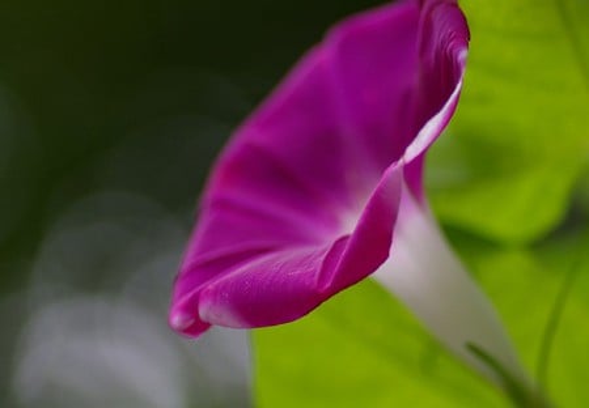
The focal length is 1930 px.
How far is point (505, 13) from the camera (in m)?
0.27
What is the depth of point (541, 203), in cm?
32.0
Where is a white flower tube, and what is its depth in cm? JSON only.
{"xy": [446, 296], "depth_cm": 27.8}
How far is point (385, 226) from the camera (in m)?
0.24
